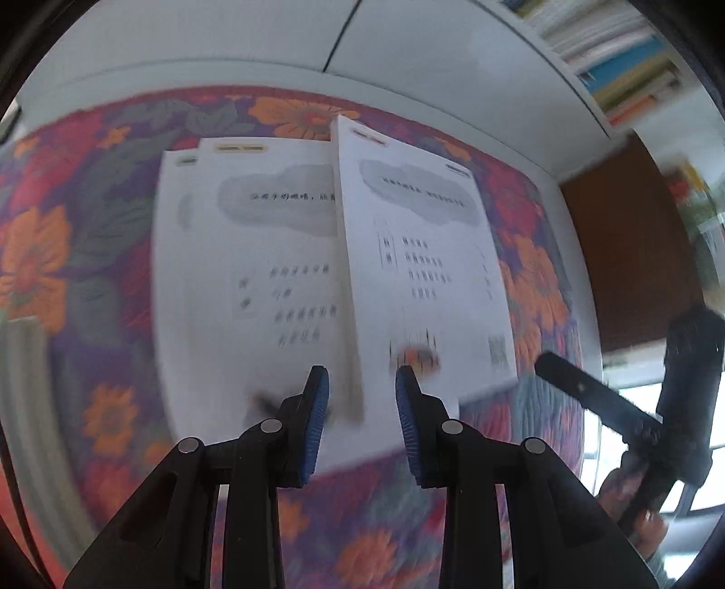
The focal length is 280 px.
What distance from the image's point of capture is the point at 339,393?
0.490 ft

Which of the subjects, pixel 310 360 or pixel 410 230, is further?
pixel 410 230

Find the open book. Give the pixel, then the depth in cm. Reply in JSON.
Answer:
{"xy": [335, 272], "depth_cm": 16.5}

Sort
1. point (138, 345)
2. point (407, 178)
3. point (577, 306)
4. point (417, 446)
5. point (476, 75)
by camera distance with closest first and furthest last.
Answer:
point (417, 446) < point (138, 345) < point (407, 178) < point (476, 75) < point (577, 306)

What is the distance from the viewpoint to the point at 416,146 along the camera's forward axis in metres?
0.245

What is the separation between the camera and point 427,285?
188mm

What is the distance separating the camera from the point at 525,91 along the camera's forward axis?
25.4 cm

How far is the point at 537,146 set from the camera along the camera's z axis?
14.18 inches

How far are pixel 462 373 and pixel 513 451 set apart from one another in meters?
0.130

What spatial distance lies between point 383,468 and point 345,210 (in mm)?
166

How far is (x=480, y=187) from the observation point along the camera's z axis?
0.883 feet

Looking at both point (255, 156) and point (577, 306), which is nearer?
point (255, 156)

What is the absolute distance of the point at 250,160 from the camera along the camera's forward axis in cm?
15.9

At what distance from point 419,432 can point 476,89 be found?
1.313 feet

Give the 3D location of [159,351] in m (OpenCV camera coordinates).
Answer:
(-0.107, 0.026, 0.120)

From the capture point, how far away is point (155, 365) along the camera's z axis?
0.118 m

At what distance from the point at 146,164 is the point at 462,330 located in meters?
0.263

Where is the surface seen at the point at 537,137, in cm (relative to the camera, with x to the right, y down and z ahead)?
(30.3, -27.9, 34.1)
